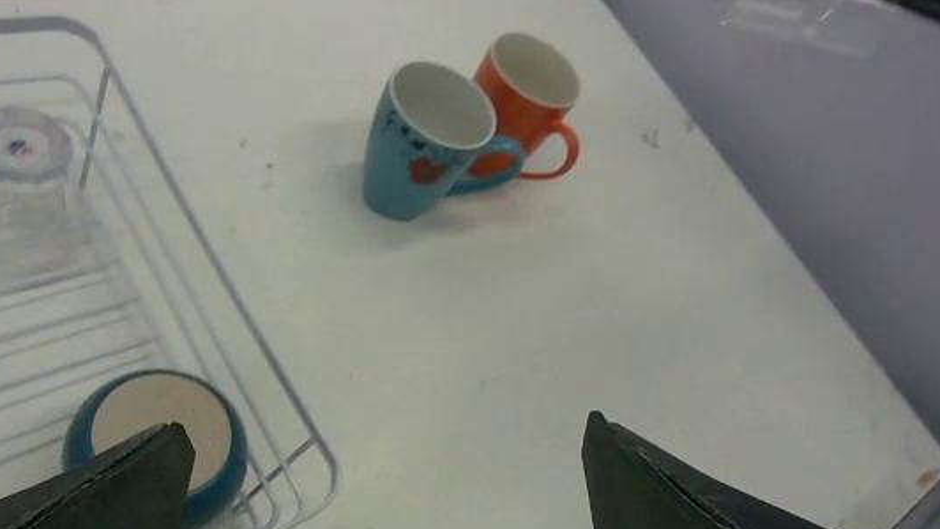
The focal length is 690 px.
To grasp the light-blue mug at [428, 105], the gripper must open about 97 millimeters.
Straight-line distance, the orange mug at [530, 82] to the light-blue mug at [428, 105]: 119 millimeters.
Seen from the camera, the light-blue mug at [428, 105] lies at a depth of 508 millimeters.
